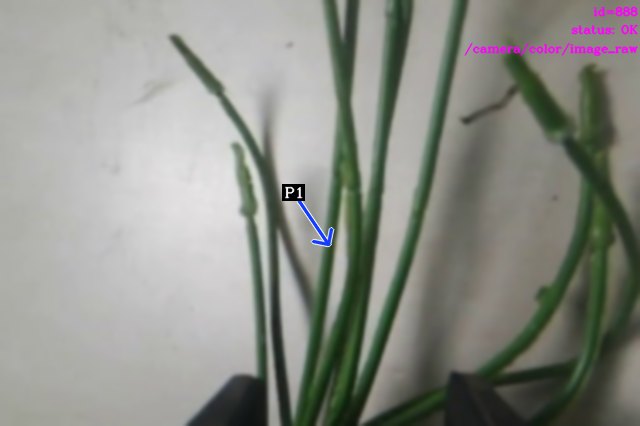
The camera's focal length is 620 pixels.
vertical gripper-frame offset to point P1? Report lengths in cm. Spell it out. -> two centimetres up
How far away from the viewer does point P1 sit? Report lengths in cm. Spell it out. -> fifteen centimetres
